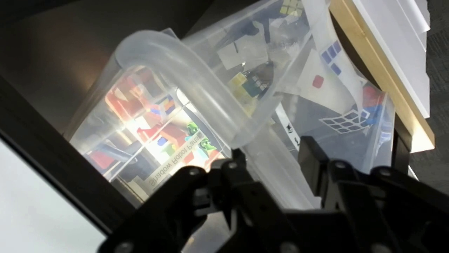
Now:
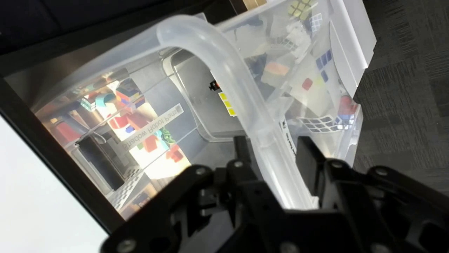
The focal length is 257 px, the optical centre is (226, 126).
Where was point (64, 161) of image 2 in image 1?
[84, 174]
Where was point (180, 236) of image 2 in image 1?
on the gripper
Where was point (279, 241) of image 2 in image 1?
on the gripper
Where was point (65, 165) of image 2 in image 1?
[86, 181]
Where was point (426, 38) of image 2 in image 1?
out of view
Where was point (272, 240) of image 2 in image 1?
on the gripper
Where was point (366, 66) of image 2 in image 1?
[427, 28]
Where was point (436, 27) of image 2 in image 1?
out of view
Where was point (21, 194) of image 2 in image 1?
[13, 243]
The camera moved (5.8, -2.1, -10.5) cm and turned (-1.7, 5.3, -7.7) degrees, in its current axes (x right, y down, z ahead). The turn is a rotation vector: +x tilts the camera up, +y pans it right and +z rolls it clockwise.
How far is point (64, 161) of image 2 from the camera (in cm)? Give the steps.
Match in image 1: (84, 174)
Lens distortion: small
With the camera's turn undone = (84, 174) rotated by (1.7, -5.3, 7.7) degrees = (47, 147)
Shift in x = 47 − 64 = -17 px
Pixels from centre = 47 − 226 = -179 px
Depth = (focal length × move right − pixels from centre × move ahead) ÷ shift = (257 × 5.8 − (-179) × (-10.5)) ÷ (-17) = (1490.6 − 1879.5) ÷ (-17) = -388.9 ÷ (-17) = 22.9 cm
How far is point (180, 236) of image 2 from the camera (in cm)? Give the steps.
Match in image 1: it moves with the camera, so can't triangulate
Depth ≈ 9.9 cm
